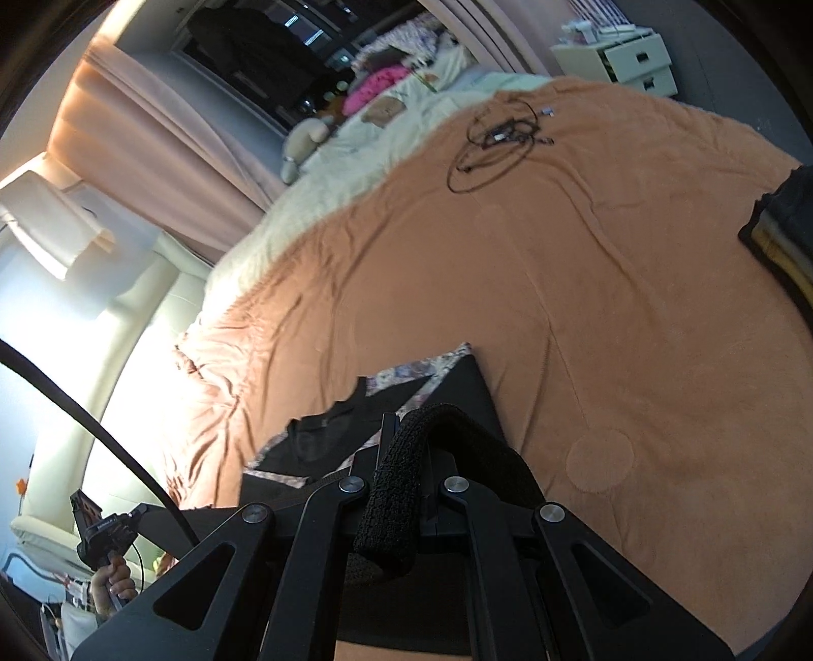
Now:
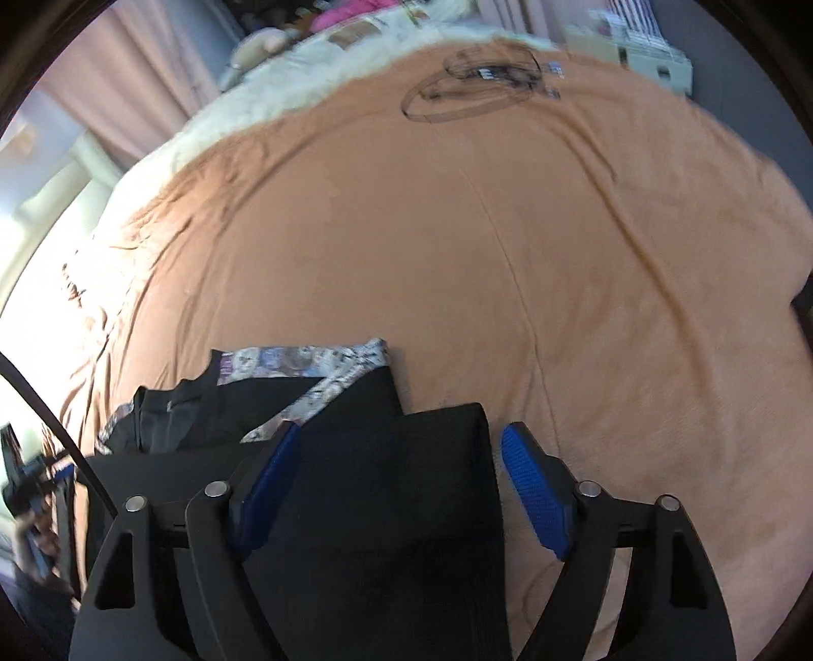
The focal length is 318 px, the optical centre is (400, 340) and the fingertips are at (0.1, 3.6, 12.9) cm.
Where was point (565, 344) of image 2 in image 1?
[566, 321]
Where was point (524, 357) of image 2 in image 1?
[543, 333]
